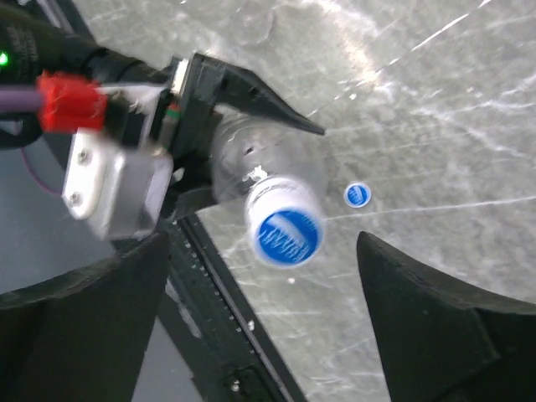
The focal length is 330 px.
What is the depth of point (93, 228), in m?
0.14
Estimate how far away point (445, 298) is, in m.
0.07
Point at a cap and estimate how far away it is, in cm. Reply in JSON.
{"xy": [286, 221], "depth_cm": 12.4}
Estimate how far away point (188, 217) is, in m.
0.47
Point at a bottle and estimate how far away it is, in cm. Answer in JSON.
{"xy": [269, 172], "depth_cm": 15.3}
